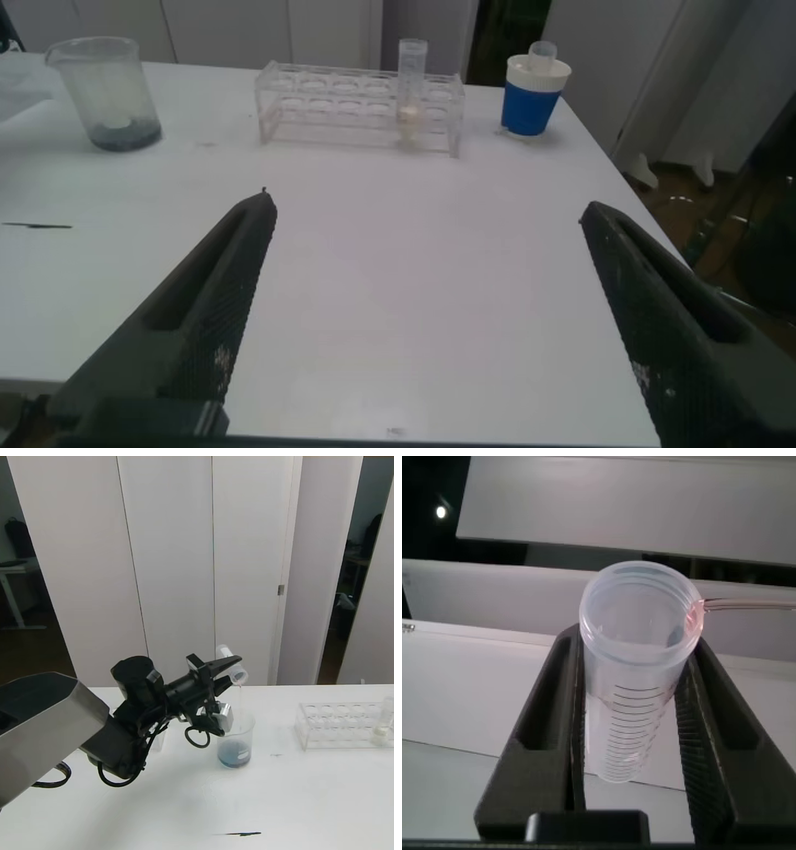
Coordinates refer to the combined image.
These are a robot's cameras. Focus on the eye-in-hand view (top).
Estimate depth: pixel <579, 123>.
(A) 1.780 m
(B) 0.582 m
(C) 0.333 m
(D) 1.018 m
B
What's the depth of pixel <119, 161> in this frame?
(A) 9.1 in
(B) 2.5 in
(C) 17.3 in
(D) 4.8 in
C
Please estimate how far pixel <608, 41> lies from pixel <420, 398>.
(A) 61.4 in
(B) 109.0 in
A
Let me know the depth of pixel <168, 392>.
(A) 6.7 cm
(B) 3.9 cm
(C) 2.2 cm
A
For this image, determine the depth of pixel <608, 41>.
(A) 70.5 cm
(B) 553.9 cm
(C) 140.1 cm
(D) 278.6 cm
C
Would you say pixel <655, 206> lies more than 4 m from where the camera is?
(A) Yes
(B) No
B
